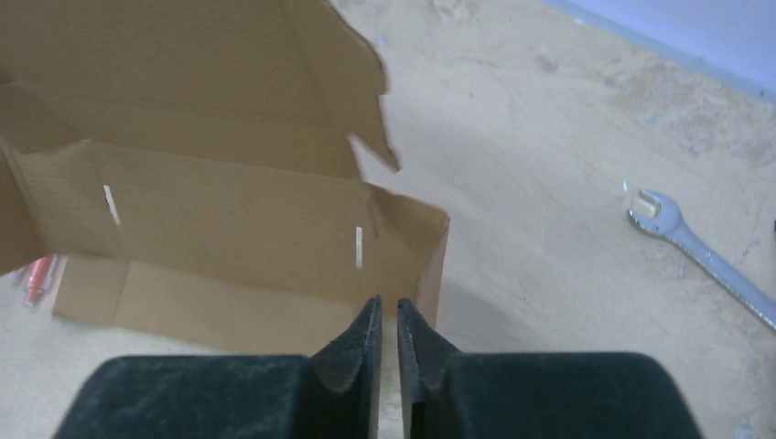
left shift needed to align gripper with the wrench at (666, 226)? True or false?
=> False.
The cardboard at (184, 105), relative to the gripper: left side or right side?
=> Left.
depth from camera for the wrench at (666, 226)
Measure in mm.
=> 281 millimetres.
